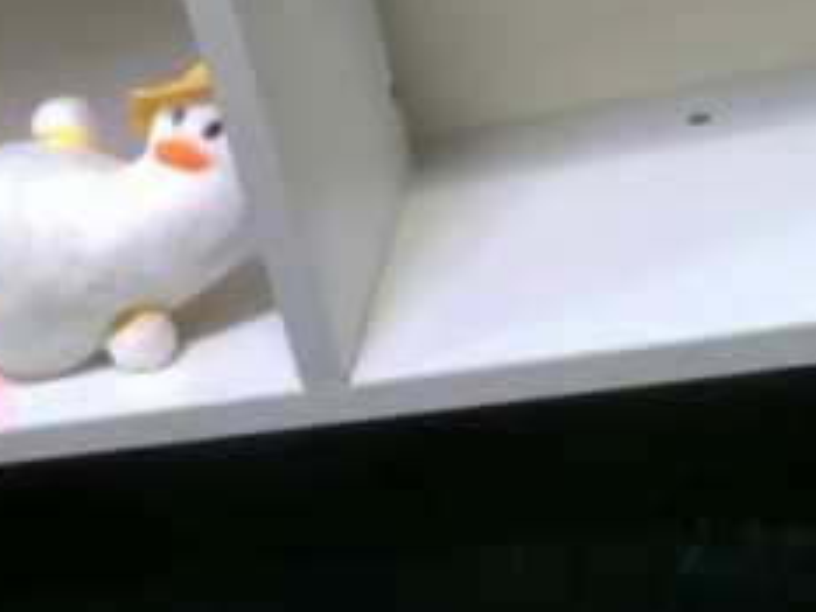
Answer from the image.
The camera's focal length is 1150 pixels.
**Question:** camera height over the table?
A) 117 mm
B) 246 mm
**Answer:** B

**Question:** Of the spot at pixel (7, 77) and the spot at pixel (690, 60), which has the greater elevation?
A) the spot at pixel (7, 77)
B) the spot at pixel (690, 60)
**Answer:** A

